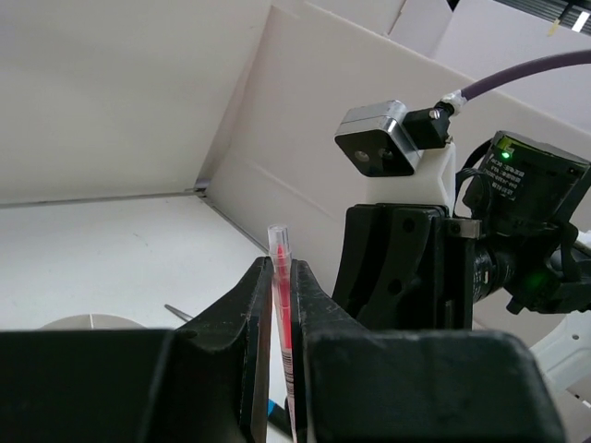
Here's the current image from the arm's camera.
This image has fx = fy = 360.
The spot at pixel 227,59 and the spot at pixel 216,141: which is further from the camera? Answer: The spot at pixel 216,141
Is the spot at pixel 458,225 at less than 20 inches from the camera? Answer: Yes
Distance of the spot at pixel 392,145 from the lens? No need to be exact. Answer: ~8 inches
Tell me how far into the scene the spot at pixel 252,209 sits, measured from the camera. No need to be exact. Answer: ~39 inches
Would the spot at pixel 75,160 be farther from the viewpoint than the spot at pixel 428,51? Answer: No
